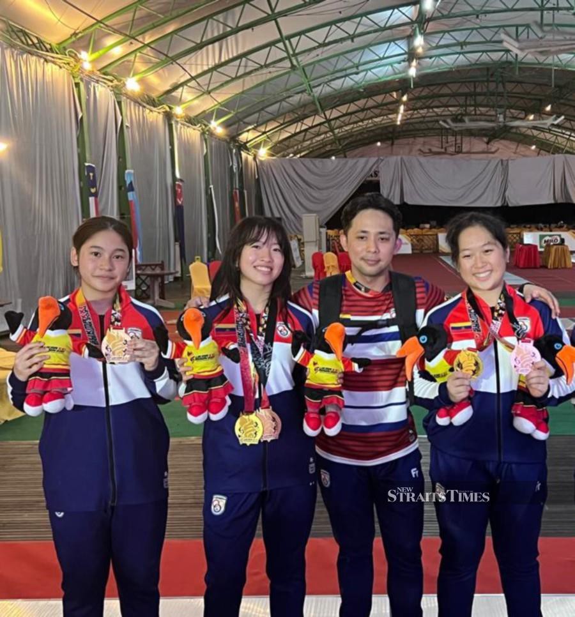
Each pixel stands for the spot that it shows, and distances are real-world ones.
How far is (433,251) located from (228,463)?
77.5 ft

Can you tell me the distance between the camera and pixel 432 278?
46.1 ft

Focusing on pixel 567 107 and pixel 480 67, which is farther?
pixel 567 107

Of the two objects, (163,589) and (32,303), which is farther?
(32,303)

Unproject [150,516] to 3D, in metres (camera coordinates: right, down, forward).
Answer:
(-0.39, 0.59, 1.77)

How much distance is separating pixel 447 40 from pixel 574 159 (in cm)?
953

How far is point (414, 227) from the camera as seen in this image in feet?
85.9

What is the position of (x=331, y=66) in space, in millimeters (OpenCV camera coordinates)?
(1154, -6303, 16141)

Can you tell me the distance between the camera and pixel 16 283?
8109 millimetres

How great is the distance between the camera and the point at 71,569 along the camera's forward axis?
5.70 ft

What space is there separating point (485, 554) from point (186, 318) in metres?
1.84

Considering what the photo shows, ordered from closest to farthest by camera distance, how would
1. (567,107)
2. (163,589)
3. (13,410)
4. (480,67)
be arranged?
(163,589) < (13,410) < (480,67) < (567,107)

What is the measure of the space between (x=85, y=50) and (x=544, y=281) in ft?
32.2

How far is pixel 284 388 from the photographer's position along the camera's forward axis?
1.83m

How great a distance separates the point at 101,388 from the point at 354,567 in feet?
3.14

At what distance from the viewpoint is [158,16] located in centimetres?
1027

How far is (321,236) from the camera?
16781mm

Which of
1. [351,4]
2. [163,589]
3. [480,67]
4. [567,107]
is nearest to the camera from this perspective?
[163,589]

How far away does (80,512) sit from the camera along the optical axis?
1.71 meters

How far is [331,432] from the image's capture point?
1764 millimetres

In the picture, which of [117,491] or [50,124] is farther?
[50,124]

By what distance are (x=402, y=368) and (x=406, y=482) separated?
35cm

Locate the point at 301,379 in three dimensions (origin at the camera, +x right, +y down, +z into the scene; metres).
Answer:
(0.04, 0.21, 1.87)
